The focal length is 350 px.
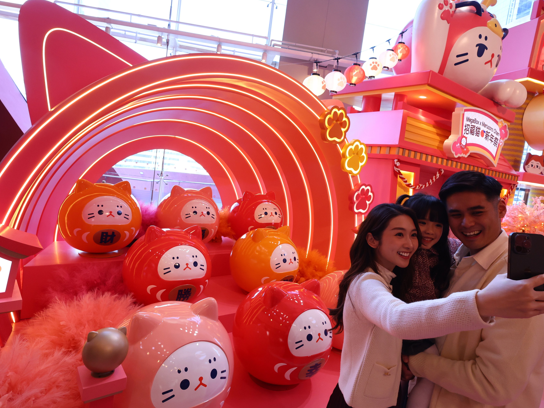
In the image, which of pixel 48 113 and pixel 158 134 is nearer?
pixel 48 113

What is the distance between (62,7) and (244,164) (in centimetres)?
382

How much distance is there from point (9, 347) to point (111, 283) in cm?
164

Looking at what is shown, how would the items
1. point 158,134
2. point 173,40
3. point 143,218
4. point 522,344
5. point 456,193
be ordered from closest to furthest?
point 522,344
point 456,193
point 143,218
point 158,134
point 173,40

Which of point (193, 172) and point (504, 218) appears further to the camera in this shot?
point (193, 172)

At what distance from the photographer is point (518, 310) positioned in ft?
3.24

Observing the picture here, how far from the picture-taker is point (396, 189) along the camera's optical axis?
631 centimetres

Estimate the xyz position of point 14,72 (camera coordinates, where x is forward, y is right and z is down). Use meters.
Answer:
(9.93, -7.42, -3.79)

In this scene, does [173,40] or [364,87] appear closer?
[364,87]

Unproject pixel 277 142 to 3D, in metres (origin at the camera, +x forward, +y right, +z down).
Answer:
(5.61, 0.09, -0.99)

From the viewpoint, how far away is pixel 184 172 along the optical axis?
10827mm

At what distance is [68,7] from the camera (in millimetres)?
9298

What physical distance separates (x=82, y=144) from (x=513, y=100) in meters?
7.94

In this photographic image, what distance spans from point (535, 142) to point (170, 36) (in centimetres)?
1001

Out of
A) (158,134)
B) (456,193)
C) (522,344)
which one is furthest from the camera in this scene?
(158,134)

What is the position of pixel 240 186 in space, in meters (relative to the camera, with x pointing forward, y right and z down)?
(7.06, -0.63, -0.36)

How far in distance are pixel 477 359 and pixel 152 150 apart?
962cm

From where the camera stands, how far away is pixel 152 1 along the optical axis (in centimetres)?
933

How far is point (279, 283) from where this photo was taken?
2.98 m

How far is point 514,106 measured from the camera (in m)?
7.36

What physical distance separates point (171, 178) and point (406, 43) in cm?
710

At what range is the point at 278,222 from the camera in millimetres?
5397

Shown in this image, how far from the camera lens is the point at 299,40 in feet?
35.0
